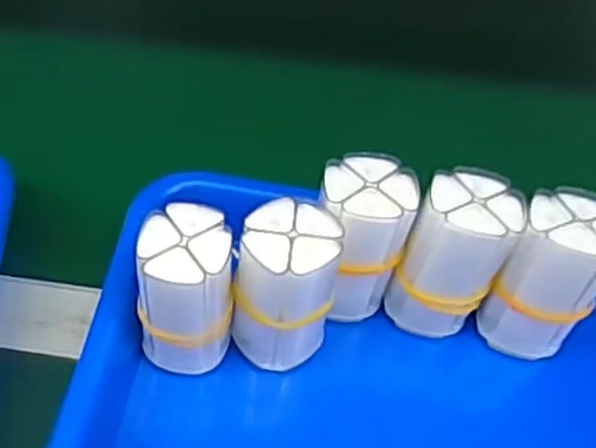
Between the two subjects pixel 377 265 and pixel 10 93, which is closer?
pixel 377 265

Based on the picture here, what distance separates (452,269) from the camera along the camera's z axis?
320 mm

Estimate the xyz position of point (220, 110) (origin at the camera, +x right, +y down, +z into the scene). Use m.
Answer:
(-0.085, -0.123, 0.860)

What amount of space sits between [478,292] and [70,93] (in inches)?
22.72

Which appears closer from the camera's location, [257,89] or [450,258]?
[450,258]

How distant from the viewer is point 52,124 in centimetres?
78.9

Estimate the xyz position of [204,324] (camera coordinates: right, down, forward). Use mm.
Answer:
(-36, 38, 295)

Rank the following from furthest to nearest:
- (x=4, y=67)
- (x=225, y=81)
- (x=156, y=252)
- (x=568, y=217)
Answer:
(x=225, y=81)
(x=4, y=67)
(x=568, y=217)
(x=156, y=252)

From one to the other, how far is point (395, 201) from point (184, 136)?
0.572 m

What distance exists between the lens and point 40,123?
2.580ft

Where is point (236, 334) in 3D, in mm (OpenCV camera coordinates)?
(-26, 46, 328)

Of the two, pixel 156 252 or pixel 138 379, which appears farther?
pixel 138 379

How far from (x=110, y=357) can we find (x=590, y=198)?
0.196m

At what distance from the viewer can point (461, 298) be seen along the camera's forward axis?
0.332 metres

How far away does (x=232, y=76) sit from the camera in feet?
2.837

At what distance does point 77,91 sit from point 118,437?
1.860 feet

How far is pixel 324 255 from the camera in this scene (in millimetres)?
285

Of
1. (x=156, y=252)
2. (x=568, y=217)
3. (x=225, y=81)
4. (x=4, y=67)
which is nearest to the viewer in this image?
(x=156, y=252)

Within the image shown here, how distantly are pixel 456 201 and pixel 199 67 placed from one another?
58.5 cm

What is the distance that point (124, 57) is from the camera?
810mm

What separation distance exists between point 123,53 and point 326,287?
57.7 cm

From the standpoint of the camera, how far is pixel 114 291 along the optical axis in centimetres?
31.7

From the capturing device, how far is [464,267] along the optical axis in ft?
1.042
